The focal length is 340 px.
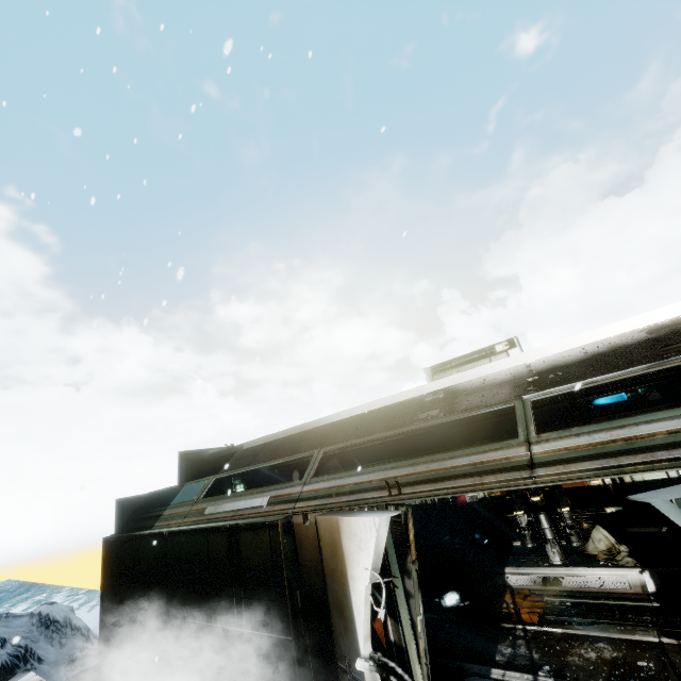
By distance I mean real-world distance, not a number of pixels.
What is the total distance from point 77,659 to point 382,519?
1352 cm

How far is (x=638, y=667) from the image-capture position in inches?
204

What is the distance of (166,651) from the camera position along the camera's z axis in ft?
21.2

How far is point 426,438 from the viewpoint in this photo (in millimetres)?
10820

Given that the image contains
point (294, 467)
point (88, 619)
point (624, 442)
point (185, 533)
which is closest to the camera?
point (624, 442)

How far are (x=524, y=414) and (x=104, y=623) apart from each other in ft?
35.4

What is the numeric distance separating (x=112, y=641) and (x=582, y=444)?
10731 millimetres

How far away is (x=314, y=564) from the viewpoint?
4879 mm

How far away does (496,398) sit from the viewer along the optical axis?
5543mm

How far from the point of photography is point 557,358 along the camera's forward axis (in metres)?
5.58

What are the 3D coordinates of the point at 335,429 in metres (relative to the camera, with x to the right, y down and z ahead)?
(-0.11, 2.09, 8.00)

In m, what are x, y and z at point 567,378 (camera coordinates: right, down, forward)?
(3.34, 0.55, 5.00)

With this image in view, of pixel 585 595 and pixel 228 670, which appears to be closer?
pixel 228 670

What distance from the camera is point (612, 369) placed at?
15.2 ft

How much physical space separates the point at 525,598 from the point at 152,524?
8.85m

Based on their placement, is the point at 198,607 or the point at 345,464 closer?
the point at 198,607

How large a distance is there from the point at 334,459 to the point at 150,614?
7.08m

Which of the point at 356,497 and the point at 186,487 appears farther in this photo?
the point at 186,487

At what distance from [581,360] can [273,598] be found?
5.80 m

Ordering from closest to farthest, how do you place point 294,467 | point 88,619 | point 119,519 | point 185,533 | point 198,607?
point 198,607 → point 185,533 → point 119,519 → point 294,467 → point 88,619

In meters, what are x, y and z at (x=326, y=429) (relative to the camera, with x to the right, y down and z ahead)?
(-0.35, 2.17, 8.31)

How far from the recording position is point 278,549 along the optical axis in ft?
16.6

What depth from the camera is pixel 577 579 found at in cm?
781
